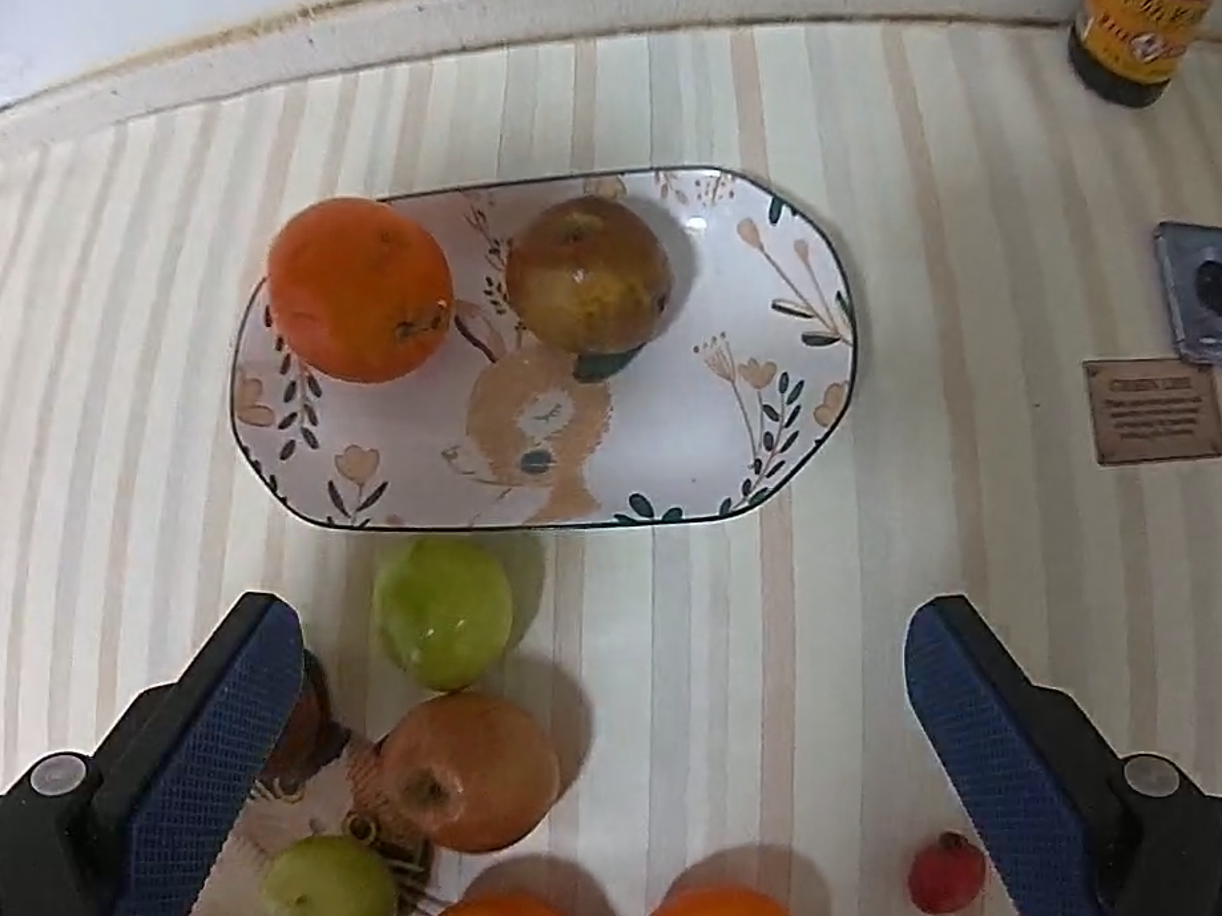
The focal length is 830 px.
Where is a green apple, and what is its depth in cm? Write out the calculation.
Pixel: (444, 609)
Edges: (371, 614), (515, 614)
Apparent span = 515 − 371 = 144 px
True span ≈ 5.5 cm
Depth = focal length × true span / apparent span = 830 × 5.5 / 144 = 31.7 cm
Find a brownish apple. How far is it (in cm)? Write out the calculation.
Pixel: (588, 270)
Edges: (534, 218), (646, 342)
Apparent span = √((646 − 534)² + (342 − 218)²) = 167 px
True span ≈ 6.6 cm
Depth = focal length × true span / apparent span = 830 × 6.6 / 167 = 32.8 cm
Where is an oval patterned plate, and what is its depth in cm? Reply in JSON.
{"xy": [741, 434], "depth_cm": 33.3}
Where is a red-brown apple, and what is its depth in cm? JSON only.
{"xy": [471, 773], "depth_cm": 25.9}
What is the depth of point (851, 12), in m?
0.405
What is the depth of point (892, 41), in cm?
39.9
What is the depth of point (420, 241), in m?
0.322
